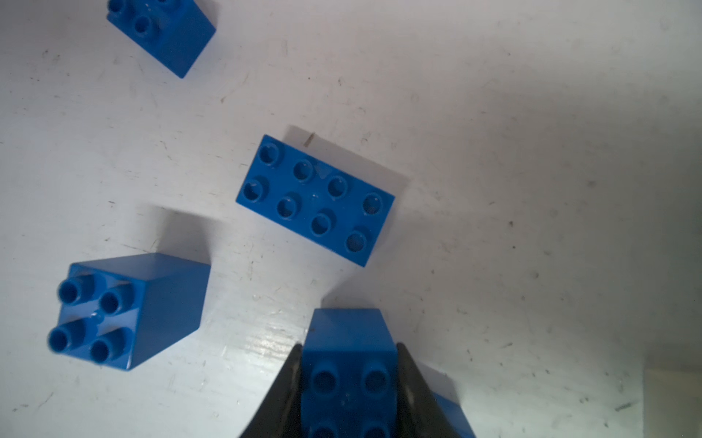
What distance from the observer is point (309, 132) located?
126 millimetres

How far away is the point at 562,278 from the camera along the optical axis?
116 millimetres

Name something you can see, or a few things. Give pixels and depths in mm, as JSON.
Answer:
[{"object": "long blue brick", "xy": [315, 199], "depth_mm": 106}, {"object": "blue cube", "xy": [347, 329], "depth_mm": 94}]

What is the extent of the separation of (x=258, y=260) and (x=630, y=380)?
183mm

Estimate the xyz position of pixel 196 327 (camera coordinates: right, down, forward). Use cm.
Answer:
(-7.8, 5.3, 12.5)

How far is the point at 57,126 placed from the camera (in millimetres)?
135

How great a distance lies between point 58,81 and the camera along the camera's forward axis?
136mm

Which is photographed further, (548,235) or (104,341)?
(548,235)

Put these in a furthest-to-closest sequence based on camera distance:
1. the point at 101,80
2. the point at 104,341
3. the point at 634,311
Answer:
the point at 101,80
the point at 634,311
the point at 104,341

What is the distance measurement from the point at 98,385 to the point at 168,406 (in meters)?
0.039

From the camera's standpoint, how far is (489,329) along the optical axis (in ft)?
0.385

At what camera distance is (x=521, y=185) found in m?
0.119

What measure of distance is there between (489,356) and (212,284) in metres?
0.141

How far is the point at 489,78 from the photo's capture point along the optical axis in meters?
0.121

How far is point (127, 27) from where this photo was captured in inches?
4.52

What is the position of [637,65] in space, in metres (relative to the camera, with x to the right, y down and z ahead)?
(0.137, -0.067, 0.117)

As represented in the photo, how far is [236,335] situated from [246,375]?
19mm

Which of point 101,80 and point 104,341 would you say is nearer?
point 104,341
